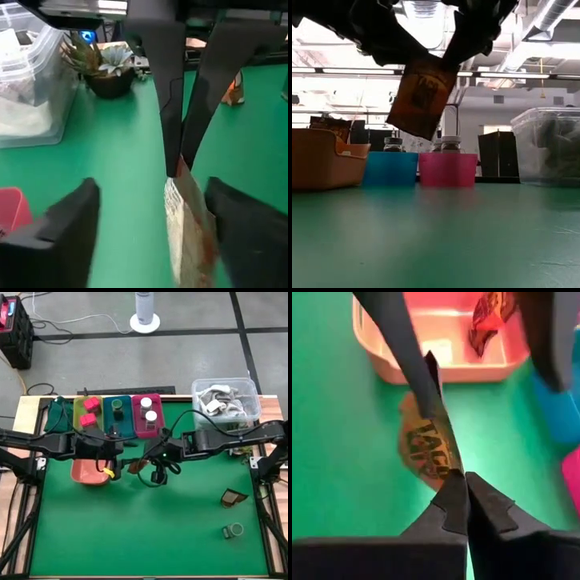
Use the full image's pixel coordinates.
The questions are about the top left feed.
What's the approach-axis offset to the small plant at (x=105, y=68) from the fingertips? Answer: 41.8 centimetres
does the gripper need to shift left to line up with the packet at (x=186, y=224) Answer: no
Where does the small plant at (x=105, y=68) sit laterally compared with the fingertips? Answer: 5.3 centimetres left
